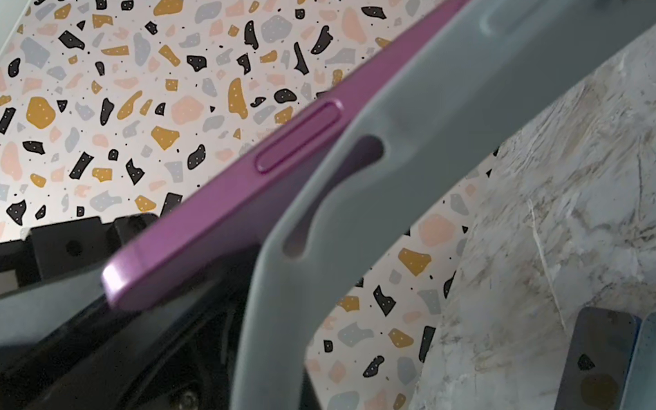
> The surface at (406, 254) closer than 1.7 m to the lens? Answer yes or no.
yes
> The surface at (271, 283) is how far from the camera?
0.074 m
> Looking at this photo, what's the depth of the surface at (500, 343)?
0.605 m
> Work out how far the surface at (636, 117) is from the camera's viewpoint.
0.515 m
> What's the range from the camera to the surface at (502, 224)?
0.706 m
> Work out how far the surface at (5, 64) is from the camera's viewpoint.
0.835 m
